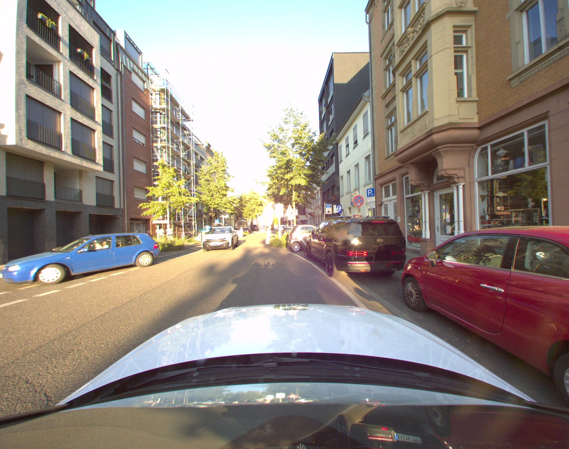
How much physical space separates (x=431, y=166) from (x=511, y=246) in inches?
304

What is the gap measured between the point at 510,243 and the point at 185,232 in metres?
28.3

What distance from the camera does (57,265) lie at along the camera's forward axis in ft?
21.3

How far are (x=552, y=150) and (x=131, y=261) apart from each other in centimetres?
1301

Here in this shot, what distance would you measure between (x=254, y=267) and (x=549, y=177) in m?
8.31

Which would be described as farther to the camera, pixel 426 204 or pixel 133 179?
pixel 133 179

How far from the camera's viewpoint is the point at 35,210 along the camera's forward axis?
1239 centimetres

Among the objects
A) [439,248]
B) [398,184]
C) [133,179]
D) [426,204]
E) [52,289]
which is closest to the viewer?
[439,248]

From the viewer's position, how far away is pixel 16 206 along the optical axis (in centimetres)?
1104

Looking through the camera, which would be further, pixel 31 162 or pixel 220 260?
pixel 31 162

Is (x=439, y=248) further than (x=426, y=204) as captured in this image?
No

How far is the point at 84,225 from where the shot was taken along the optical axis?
14883mm

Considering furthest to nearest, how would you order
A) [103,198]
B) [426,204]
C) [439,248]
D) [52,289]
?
[103,198] > [426,204] > [52,289] > [439,248]

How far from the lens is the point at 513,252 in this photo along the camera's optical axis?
2.22m

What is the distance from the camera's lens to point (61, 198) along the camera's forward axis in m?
14.7

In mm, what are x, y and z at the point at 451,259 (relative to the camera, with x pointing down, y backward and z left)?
(522, -3126, -2386)

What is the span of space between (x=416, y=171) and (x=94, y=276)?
1276 centimetres

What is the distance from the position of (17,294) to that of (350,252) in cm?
863

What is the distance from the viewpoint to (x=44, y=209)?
12498 millimetres

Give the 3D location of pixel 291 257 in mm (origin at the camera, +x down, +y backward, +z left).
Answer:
(1555, -9875, -145)

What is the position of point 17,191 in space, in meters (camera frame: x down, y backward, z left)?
(-1.66, -11.20, 14.28)

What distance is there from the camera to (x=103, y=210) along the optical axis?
54.2 feet

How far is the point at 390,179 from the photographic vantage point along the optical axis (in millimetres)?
12339
